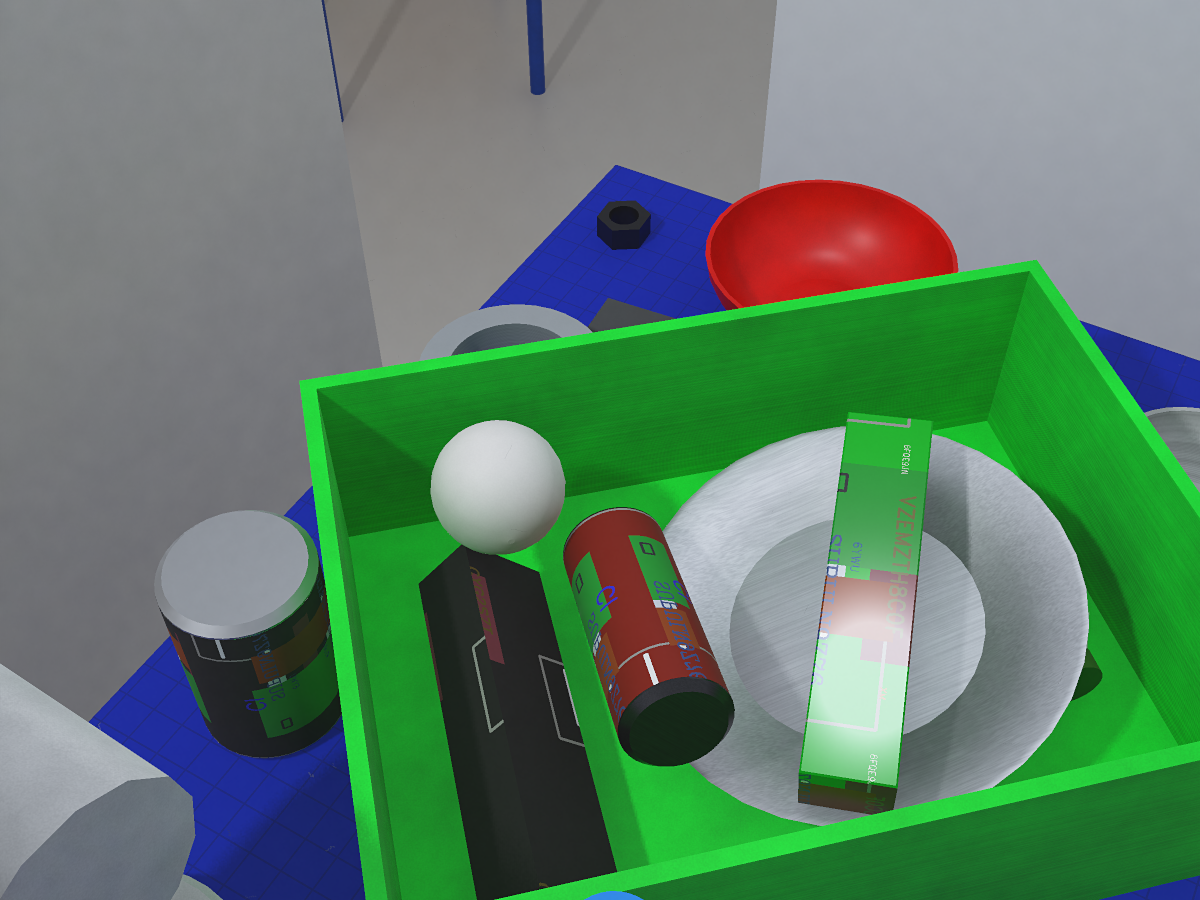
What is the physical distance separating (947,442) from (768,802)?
214 millimetres

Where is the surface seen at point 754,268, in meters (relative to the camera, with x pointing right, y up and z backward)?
(0.102, 0.120, -0.925)

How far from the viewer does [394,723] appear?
0.702 m

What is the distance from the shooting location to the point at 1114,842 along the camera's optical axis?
1.950 feet

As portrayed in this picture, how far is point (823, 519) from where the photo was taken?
2.433 ft

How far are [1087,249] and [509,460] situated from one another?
2.496ft

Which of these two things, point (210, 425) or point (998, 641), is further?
point (210, 425)

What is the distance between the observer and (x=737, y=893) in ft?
1.780

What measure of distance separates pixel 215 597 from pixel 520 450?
156 mm

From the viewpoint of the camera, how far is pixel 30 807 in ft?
1.388

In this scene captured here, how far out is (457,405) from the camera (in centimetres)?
72.9

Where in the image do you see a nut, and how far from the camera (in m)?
(623,225), 0.949 m

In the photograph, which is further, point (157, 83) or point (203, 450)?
point (203, 450)

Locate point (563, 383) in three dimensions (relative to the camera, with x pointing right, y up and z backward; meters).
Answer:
(-0.019, 0.035, -0.735)

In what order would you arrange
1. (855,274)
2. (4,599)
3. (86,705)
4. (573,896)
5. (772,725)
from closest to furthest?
1. (573,896)
2. (772,725)
3. (855,274)
4. (4,599)
5. (86,705)

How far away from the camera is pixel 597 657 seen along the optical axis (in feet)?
2.107

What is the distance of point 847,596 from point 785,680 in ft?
0.237

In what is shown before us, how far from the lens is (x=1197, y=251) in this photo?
1.179m

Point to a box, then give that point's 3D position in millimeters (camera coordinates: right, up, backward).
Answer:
(867,617), at (122, -76, -638)
